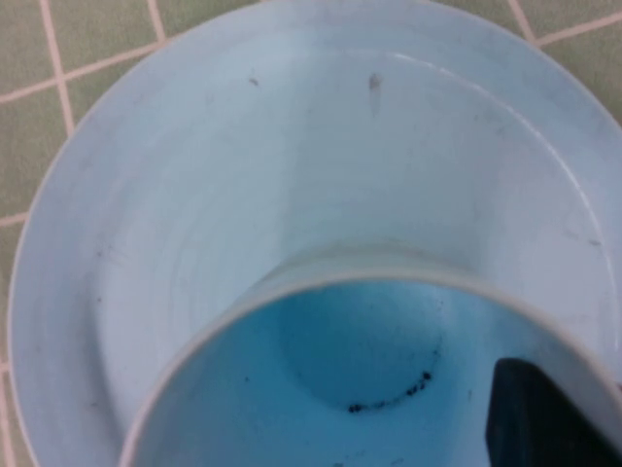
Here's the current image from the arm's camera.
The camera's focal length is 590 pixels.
Guess how far the plate at [194, 195] is from the lens.
Answer:
0.206 meters
Find the depth of the spot at pixel [145, 282].
Answer:
0.201 meters
How far does the spot at pixel [330, 102] sit from the plate at [194, 195]?
Answer:
0.058 meters
